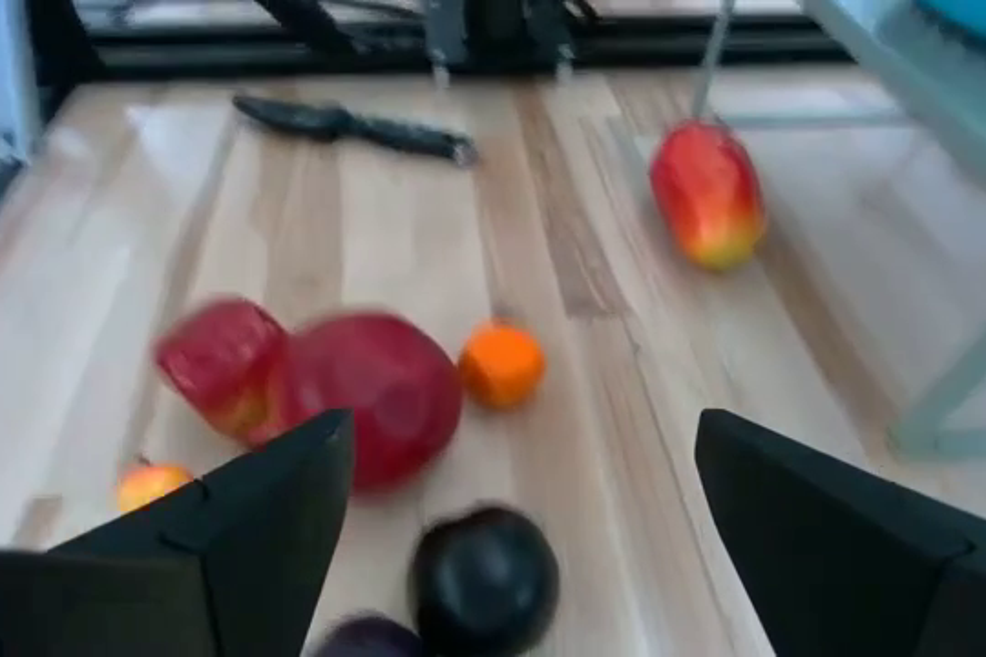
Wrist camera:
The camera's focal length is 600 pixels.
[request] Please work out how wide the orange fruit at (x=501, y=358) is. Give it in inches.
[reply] 1.6in
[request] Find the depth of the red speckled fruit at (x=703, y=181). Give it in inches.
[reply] 13.8in
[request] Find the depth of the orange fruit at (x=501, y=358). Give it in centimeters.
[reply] 28.6cm
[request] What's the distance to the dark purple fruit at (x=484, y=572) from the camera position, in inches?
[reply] 8.2in
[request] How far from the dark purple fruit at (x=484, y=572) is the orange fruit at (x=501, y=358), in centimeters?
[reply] 10.7cm
